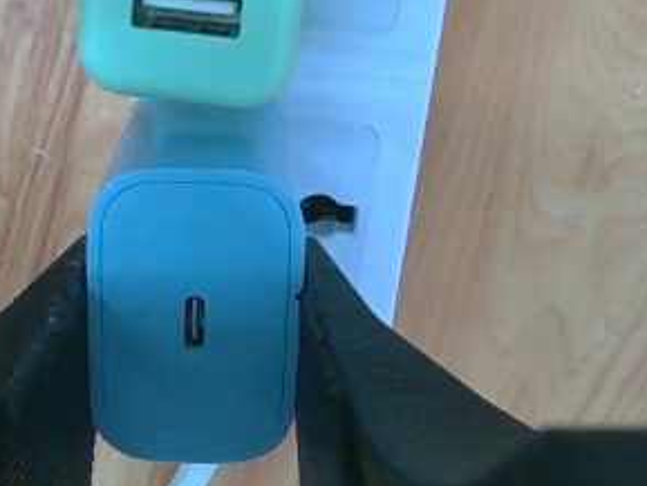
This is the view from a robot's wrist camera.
### Can you tell if the point at (23, 106) is more than 10 cm away from the camera? (yes/no)
yes

### Can you tell if the point at (428, 182) is more than 49 cm away from the camera? (yes/no)
no

### Can you tell if the blue plug near (193, 321) is more than 5 cm away from the camera? (yes/no)
yes

### Can you tell if the point at (475, 298) is more than 50 cm away from the camera? (yes/no)
no

